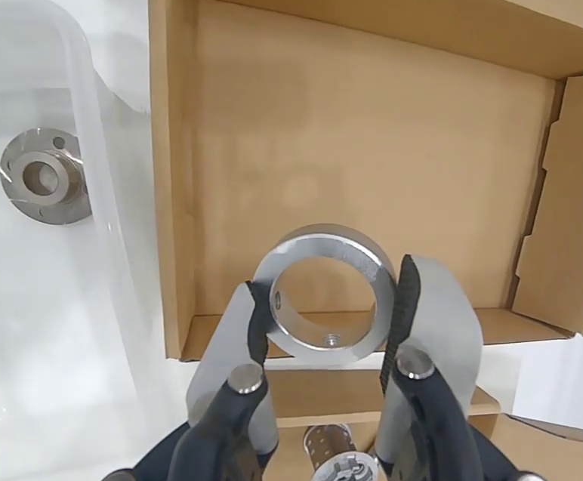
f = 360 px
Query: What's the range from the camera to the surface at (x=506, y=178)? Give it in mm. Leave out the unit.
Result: 298
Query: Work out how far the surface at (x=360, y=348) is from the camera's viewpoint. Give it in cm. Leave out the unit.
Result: 12
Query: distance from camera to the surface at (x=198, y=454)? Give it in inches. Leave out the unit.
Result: 3
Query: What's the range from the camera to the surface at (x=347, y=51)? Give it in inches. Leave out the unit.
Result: 10
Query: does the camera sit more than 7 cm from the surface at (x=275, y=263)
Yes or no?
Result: Yes
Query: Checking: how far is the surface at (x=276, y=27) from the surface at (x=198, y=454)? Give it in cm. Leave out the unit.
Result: 25
